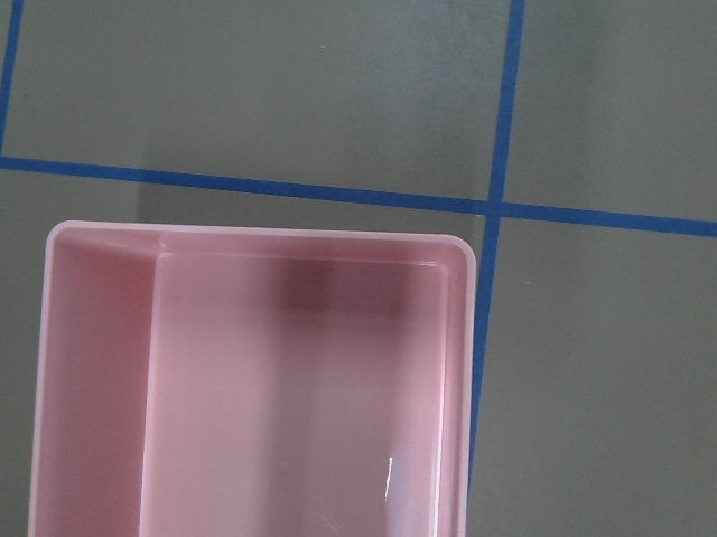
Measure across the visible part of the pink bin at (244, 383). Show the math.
True size ≈ 24.8 cm
Edges: (38, 378), (470, 394)
Apparent size = √((470 - 38)² + (394 - 378)²) = 432 px
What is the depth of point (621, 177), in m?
0.356
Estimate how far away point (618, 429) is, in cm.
35.1
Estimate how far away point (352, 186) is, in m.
0.384
